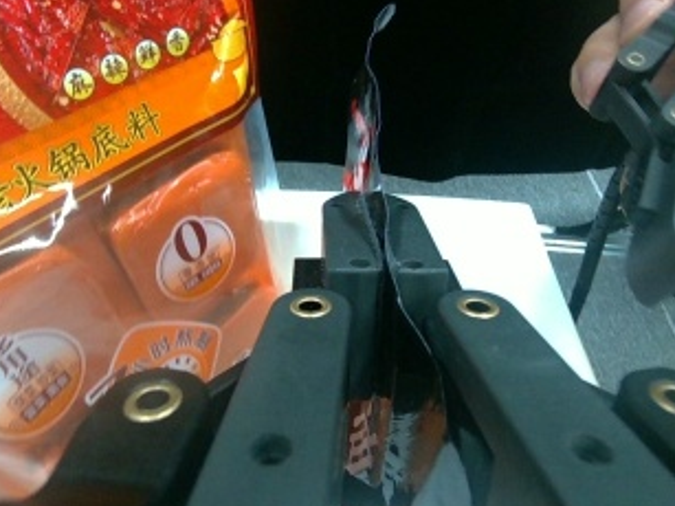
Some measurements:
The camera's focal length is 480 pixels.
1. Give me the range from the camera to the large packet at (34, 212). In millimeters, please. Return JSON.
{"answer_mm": 136}
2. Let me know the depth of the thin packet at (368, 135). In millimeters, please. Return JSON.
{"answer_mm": 123}
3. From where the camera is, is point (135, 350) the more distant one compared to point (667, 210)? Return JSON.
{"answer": true}
